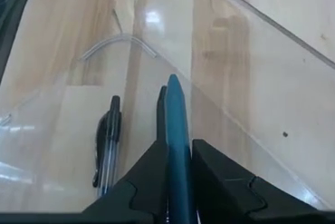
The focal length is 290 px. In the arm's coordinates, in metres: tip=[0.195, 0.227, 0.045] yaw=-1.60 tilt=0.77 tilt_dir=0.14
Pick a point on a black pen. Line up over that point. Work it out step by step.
Black pen: pixel (105, 142)
Going straight down, the gripper lands at: (180, 148)
Offset right in the image ≈ -0.049 m
Offset up in the image ≈ 0.019 m
Image right, in the arm's axes = (cos(yaw), sin(yaw)) = (cos(-1.60), sin(-1.60)) = (-0.029, -1.000)
Image up, in the arm's axes = (-sin(yaw), cos(yaw)) = (1.000, -0.029)
Move = offset right × image right + offset up × image up = -0.049 × (-0.029, -1.000) + 0.019 × (1.000, -0.029) = (0.020, 0.048) m
Target = tip + move = (0.195, 0.227) + (0.020, 0.048) = (0.215, 0.275) m
Length of the move = √(0.020² + 0.048²) = 0.052 m
Already lined up (within 0.02 m)? 0.052 ≥ 0.02, so no
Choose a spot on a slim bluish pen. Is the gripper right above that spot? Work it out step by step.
Slim bluish pen: pixel (176, 148)
Going straight down, the gripper lands at: (180, 148)
Offset right in the image ≈ -0.001 m
Offset up in the image ≈ -0.001 m
Image right, in the arm's axes = (cos(yaw), sin(yaw)) = (cos(-1.60), sin(-1.60)) = (-0.029, -1.000)
Image up, in the arm's axes = (-sin(yaw), cos(yaw)) = (1.000, -0.029)
Move = offset right × image right + offset up × image up = -0.001 × (-0.029, -1.000) + (-0.001) × (1.000, -0.029) = (-0.001, 0.001) m
Target = tip + move = (0.195, 0.227) + (-0.001, 0.001) = (0.194, 0.228) m
Length of the move = √((-0.001)² + 0.001²) = 0.001 m
Lined up (within 0.02 m)? 0.001 < 0.02, so yes
